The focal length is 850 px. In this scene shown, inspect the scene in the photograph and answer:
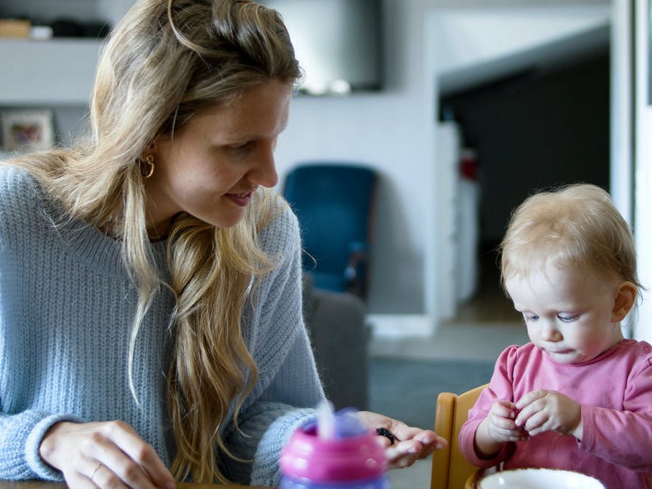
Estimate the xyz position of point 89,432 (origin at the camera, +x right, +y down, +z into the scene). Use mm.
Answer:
(-261, 208, 934)

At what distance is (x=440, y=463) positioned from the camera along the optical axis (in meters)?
1.06

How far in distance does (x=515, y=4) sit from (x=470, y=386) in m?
2.33

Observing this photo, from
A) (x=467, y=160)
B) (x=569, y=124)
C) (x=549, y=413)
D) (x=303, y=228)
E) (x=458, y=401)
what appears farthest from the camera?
(x=569, y=124)

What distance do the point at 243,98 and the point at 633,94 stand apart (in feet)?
9.61

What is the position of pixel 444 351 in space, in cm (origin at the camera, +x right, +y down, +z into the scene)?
(65, 59, 468)

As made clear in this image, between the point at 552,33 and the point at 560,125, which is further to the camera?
the point at 560,125

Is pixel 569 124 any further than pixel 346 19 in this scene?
Yes

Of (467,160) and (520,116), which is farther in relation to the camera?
(520,116)

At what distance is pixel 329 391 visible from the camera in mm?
2818

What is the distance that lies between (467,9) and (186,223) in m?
4.07

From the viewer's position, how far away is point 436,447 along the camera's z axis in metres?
0.92

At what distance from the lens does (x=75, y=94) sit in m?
5.14

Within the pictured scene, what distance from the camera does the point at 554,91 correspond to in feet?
28.6

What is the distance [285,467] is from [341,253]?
4380 mm

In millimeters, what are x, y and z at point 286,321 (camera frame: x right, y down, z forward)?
(-62, 122, 1337)

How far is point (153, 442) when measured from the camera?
48.0 inches

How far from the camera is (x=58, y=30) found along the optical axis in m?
5.13

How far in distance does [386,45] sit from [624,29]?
1.68 meters

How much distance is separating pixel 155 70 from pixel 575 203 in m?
0.55

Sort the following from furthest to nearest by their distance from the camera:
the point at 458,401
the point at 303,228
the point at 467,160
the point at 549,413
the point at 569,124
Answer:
the point at 569,124
the point at 467,160
the point at 303,228
the point at 458,401
the point at 549,413

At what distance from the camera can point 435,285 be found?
5255 mm

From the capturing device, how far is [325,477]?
62 centimetres
